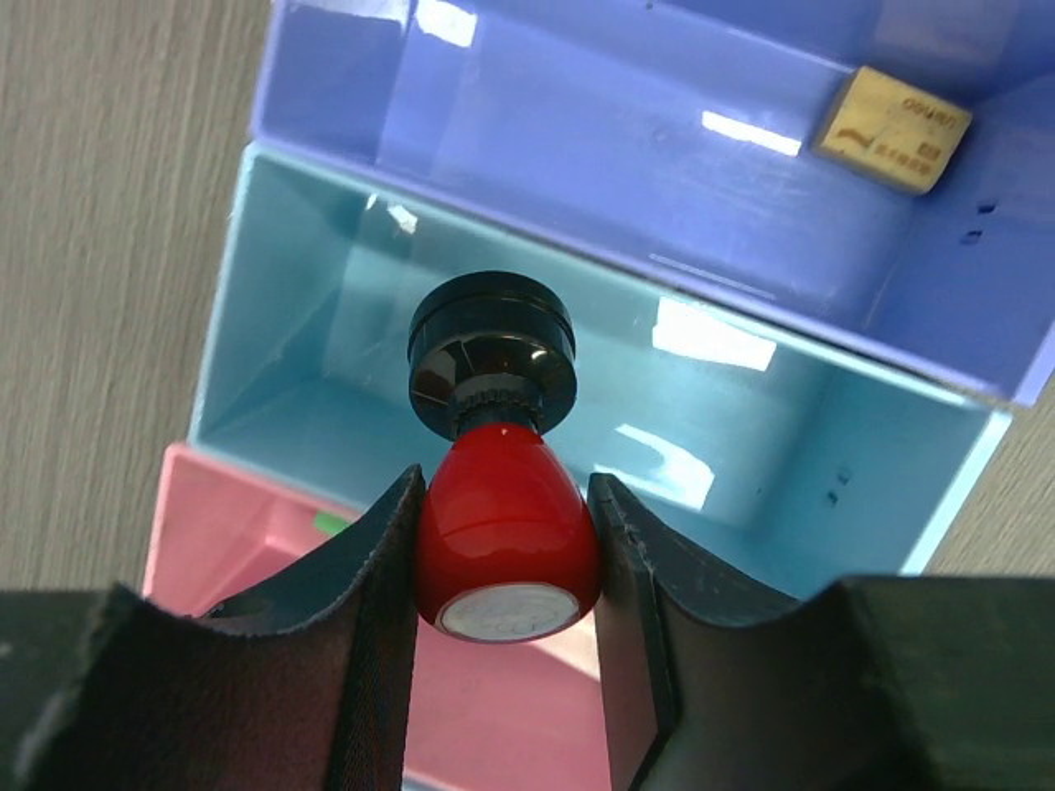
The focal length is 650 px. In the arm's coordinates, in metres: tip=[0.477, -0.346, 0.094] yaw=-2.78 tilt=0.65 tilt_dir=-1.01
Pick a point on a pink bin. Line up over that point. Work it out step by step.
Pink bin: pixel (506, 717)
Where the gripper would land: (514, 478)
Error right in the picture ≈ -0.009 m
Error up in the picture ≈ -0.095 m
Picture right, in the arm's axes = (cos(yaw), sin(yaw)) = (cos(-2.78), sin(-2.78)) = (-0.935, -0.354)
Picture up, in the arm's axes = (-sin(yaw), cos(yaw)) = (0.354, -0.935)
Move = error right × picture right + error up × picture up = -0.009 × (-0.935, -0.354) + (-0.095) × (0.354, -0.935) = (-0.025, 0.092) m
Goal = tip + move = (0.477, -0.346) + (-0.025, 0.092) = (0.452, -0.254) m
Length of the move = √((-0.025)² + 0.092²) = 0.095 m
Lined up already (within 0.02 m)? 0.095 ≥ 0.02, so no
